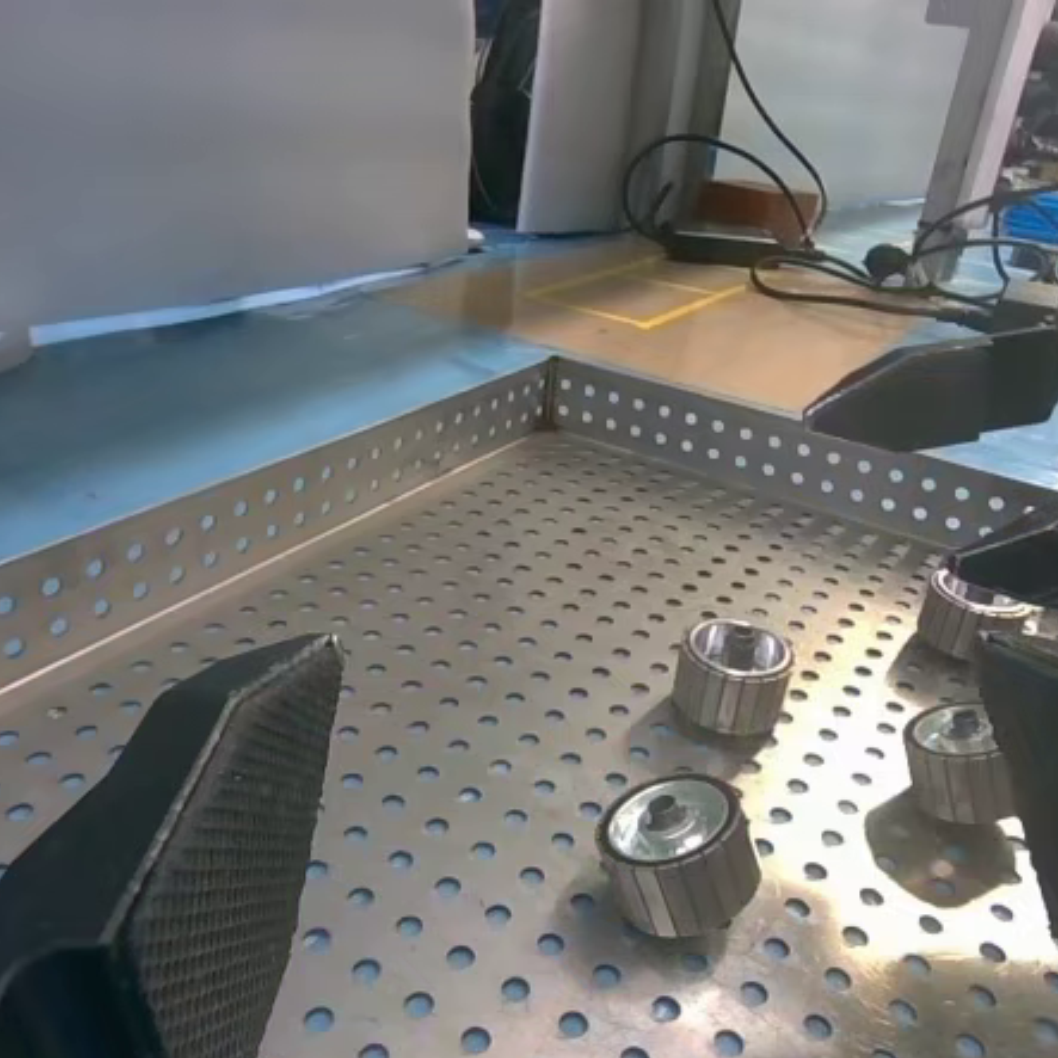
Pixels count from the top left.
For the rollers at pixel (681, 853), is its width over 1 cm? Yes.
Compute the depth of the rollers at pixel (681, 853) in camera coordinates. 209 mm.
